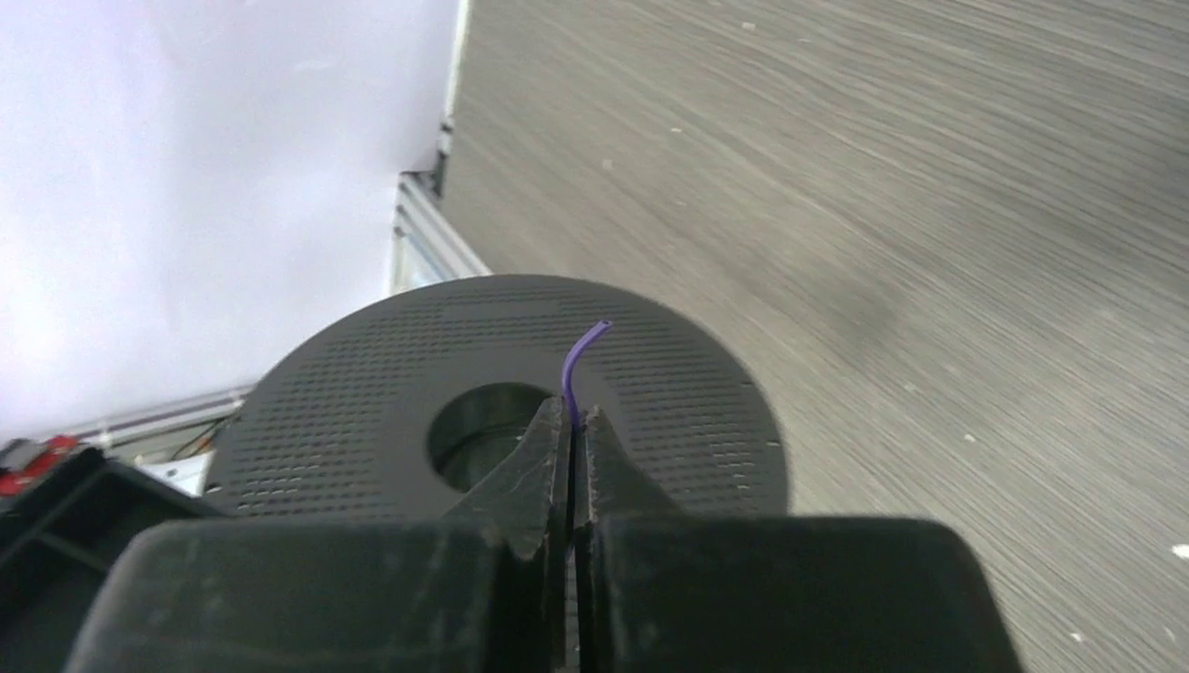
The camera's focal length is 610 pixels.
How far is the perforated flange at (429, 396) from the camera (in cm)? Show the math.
Physical span ≈ 18.7 cm
Opposite edges: (247, 399), (762, 393)
Apparent span = sqrt((762 - 247)^2 + (399 - 393)^2) = 515 px
Depth = focal length * physical span / apparent span = 610 * 18.7 / 515 = 22.1 cm
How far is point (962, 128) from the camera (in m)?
0.261
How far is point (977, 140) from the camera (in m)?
0.257
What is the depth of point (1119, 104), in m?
0.220
